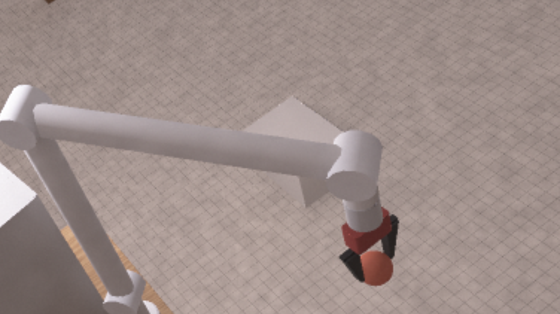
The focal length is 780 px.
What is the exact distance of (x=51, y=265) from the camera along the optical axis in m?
1.546

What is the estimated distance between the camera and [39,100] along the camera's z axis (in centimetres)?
125.3

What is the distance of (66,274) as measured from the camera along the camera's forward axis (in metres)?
1.591

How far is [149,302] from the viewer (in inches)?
69.71

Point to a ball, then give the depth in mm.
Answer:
(377, 268), 1384 mm
